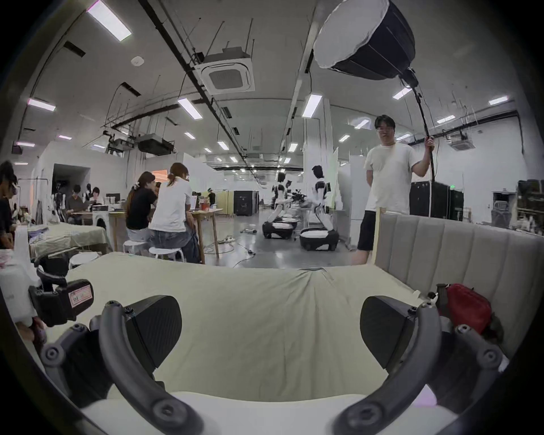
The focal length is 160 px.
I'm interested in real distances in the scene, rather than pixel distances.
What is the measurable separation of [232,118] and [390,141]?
7.184m

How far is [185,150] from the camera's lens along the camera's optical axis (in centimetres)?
677.5

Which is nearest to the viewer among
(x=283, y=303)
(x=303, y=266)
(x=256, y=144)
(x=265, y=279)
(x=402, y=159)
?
(x=283, y=303)

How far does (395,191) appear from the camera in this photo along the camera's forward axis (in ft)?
3.584

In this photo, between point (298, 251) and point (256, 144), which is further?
point (256, 144)

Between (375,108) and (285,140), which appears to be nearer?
(375,108)

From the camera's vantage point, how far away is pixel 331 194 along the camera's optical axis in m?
3.135

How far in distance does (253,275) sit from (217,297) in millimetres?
269

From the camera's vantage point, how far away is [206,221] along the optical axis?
19.870 feet

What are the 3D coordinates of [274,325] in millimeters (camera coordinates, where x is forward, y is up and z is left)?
(442, -345, -8)

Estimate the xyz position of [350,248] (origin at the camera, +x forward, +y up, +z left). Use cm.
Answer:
(276.0, -57.2, -146.1)

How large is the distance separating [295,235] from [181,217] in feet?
9.546

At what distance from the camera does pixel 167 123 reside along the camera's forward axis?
18.231 ft

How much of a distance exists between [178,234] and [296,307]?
3.869 feet

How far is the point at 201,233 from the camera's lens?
1707 millimetres

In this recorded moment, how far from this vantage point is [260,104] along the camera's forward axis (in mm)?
5497

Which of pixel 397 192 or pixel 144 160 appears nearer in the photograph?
pixel 397 192

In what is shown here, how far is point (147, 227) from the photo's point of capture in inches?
54.50

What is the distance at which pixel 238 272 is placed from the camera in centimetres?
84.6

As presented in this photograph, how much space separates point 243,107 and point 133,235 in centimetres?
650.0

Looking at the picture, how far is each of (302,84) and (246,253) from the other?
5411 millimetres

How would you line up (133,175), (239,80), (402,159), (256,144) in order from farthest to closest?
(256,144), (133,175), (239,80), (402,159)

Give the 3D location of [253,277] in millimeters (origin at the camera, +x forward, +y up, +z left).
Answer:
(791, -307, 97)
